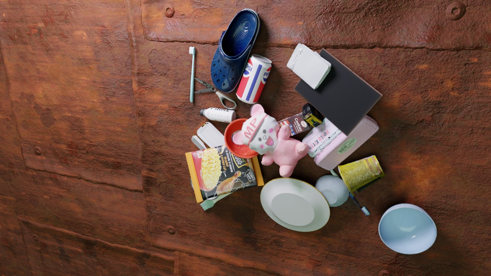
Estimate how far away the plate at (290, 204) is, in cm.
112.0
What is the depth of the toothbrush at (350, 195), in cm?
107.4
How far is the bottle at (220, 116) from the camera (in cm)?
113.2
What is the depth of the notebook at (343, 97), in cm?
96.4
